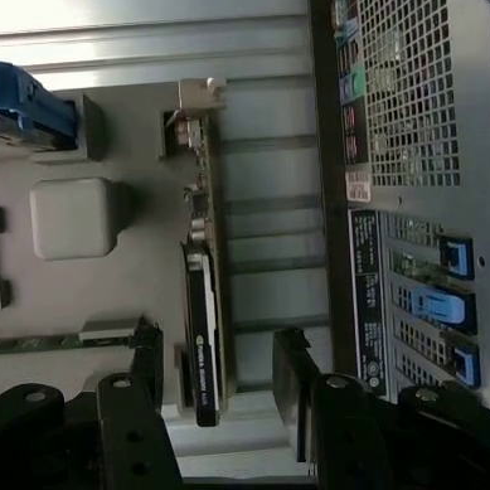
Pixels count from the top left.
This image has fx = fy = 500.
is the holder at pixel x=74, y=219 more than 40 mm across
(yes/no)
Answer:
No
How should the gpu at pixel x=204, y=309 be displaced, using the camera's left/right, up/down and forward/back directions, so that it sits where the holder at pixel x=74, y=219 is? (in mm) Positive means right and up and forward.
Answer:
(-48, 48, -67)
